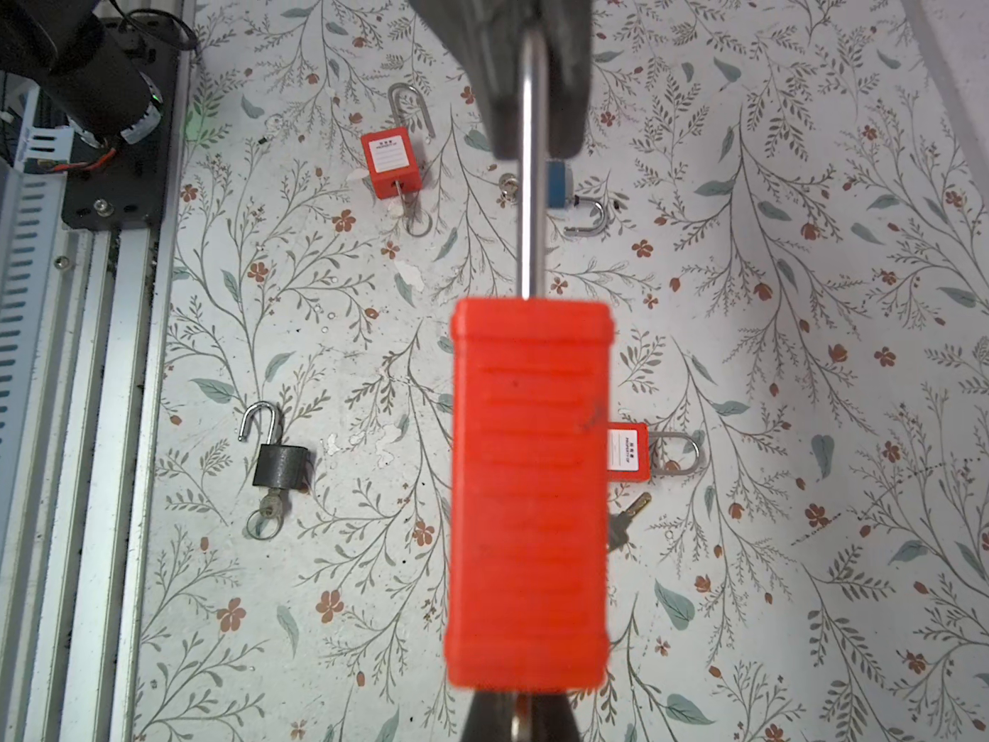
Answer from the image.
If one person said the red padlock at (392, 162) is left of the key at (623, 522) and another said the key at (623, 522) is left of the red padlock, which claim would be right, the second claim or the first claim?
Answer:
the first claim
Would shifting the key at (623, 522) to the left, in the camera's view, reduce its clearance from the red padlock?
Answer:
yes
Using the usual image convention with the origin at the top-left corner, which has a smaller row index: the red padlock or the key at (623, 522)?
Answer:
the red padlock
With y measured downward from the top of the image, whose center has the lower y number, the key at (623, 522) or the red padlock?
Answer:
the red padlock
